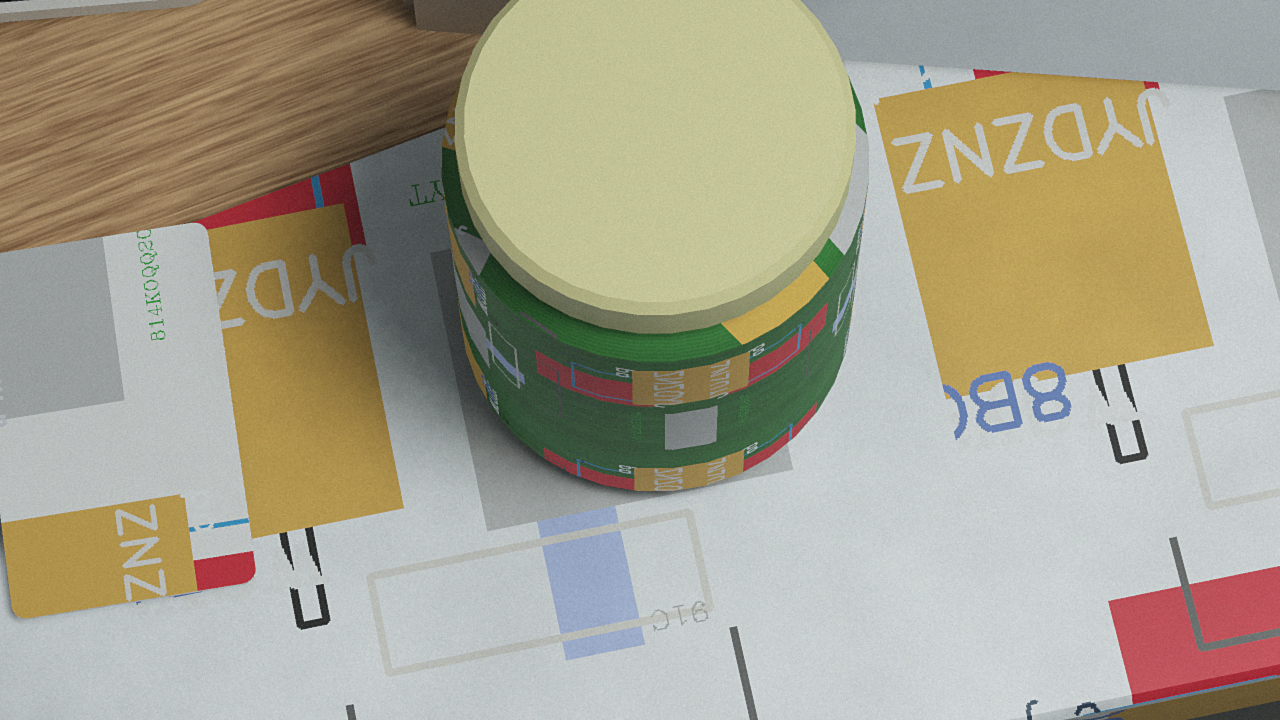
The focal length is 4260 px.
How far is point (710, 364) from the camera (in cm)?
86.2
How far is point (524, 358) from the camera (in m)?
0.884
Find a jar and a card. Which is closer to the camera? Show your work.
Jar: pixel (655, 230), depth: about 84.4 cm
Card: pixel (117, 425), depth: about 94.9 cm
Depths: 84.4 < 94.9
Closer: jar
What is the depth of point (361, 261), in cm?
96.4
